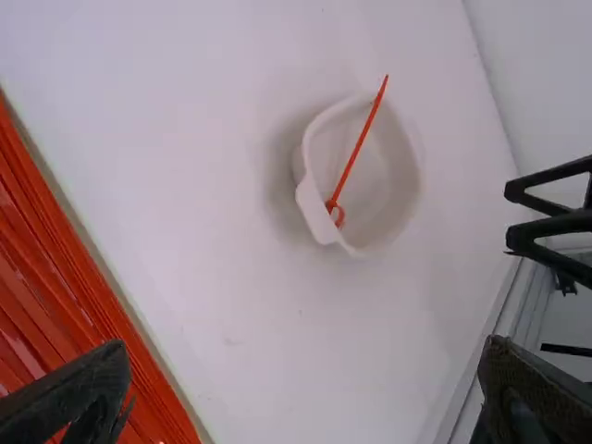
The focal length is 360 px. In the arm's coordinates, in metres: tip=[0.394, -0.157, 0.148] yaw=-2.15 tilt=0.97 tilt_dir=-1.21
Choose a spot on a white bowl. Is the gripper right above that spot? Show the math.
White bowl: at (381, 191)
Spot straight below the gripper: (121, 338)
Gap right in the image ≈ 0.275 m
Gap up in the image ≈ 0.163 m
Image right, in the arm's axes = (cos(yaw), sin(yaw)) = (cos(-2.15), sin(-2.15)) = (-0.547, -0.837)
Image up, in the arm's axes = (-sin(yaw), cos(yaw)) = (0.837, -0.547)
Move = gap right · image right + gap up · image up = 0.275 · (-0.547, -0.837) + 0.163 · (0.837, -0.547) = (-0.014, -0.319) m
Goal = tip + move = (0.394, -0.157) + (-0.014, -0.319) = (0.380, -0.476) m
Distance to move = √((-0.014)² + (-0.319)²) = 0.319 m
Lined up (within 0.02 m)? 0.319 ≥ 0.02, so no
